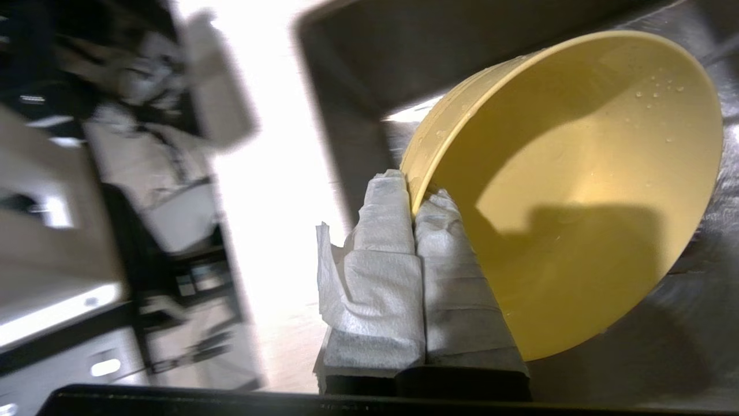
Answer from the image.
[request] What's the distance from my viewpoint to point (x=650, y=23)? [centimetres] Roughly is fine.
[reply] 41 cm from the camera.
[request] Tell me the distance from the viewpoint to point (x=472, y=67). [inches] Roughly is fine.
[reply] Close to 17 in.
